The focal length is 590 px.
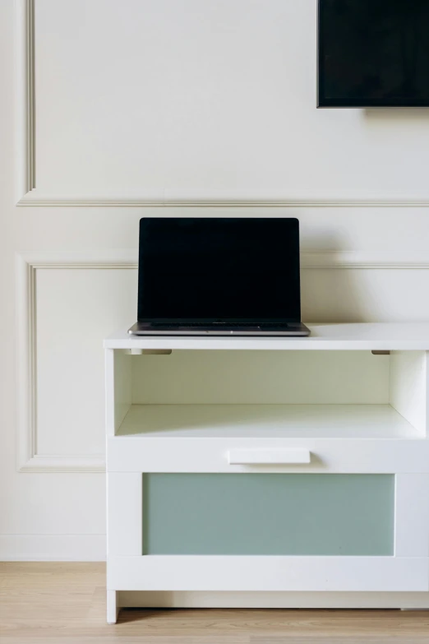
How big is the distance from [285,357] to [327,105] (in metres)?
0.66

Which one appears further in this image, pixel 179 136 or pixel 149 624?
pixel 179 136

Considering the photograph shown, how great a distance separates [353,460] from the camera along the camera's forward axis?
4.07ft

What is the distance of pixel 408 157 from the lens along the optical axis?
61.3 inches

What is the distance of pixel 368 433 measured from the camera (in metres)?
1.28

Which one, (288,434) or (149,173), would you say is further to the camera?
(149,173)

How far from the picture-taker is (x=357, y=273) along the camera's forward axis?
1.58 metres

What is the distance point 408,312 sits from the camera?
5.18ft

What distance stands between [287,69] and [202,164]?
0.33 metres

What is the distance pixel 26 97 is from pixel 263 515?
3.92 feet

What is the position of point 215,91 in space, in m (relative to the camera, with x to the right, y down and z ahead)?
(0.00, -0.60, 1.54)

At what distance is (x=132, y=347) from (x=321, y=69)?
2.82ft

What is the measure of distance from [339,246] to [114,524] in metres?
0.90

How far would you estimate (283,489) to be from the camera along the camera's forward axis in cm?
125

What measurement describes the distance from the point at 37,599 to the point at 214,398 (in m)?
0.64

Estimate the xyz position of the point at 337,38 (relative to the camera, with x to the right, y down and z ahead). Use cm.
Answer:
(31, -71, 148)

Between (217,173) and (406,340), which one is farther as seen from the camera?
(217,173)

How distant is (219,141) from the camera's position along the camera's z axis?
5.09 ft

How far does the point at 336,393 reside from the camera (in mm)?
1591

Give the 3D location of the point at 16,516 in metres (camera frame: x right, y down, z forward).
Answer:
(-0.54, 0.53, 1.59)

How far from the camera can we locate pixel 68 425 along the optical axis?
5.22 ft
